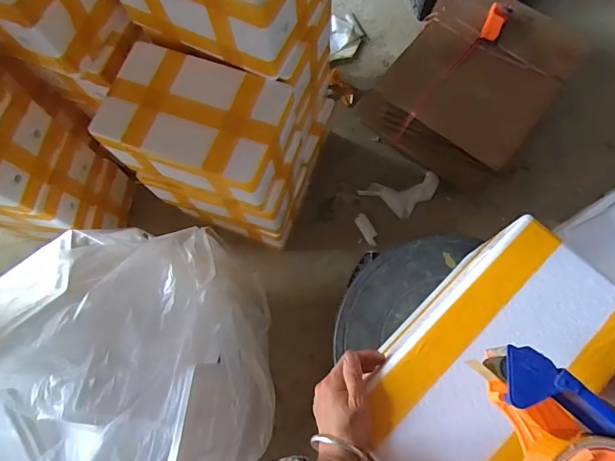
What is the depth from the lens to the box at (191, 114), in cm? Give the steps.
Opposite edges: (104, 99), (283, 154)
Real span across the line of sight ~ 36.7 cm
Apparent span = sqrt((283 - 104)**2 + (154 - 99)**2) = 187 px
Focal length ~ 400 px
Distance = focal length * real span / apparent span = 400 * 36.7 / 187 = 78.5 cm
